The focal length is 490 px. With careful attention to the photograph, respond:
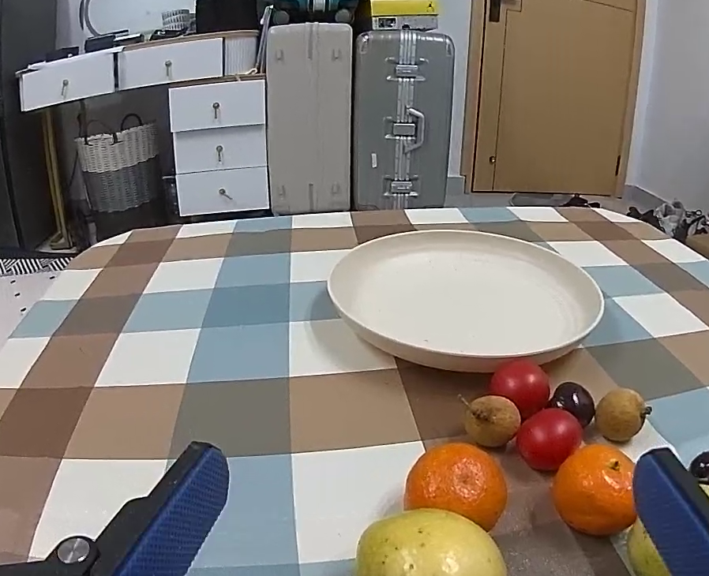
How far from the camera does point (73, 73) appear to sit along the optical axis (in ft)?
4.591

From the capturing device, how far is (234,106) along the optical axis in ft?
5.150

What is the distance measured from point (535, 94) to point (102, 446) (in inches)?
91.98

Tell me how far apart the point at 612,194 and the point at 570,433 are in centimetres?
255.5

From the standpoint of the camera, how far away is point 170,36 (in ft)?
4.950

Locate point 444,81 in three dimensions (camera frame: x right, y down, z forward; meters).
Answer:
(0.295, -0.724, 1.569)

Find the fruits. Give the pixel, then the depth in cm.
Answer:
(550,439), 20.1 cm

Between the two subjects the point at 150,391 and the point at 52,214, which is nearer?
the point at 150,391

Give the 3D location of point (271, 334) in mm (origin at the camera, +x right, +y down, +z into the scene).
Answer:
(-58, 32, 333)

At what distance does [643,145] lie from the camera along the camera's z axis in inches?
85.16

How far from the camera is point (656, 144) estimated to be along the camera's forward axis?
2.055 metres

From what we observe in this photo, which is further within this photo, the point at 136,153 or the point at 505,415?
the point at 136,153

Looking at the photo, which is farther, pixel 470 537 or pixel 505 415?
pixel 505 415

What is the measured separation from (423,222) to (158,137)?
1.537 meters

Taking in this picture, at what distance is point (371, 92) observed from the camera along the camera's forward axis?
1.585m

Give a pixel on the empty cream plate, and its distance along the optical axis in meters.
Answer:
[465, 302], 0.359 meters

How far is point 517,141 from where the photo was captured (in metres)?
2.195

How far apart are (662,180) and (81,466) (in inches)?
101.03

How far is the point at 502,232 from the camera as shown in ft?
1.677
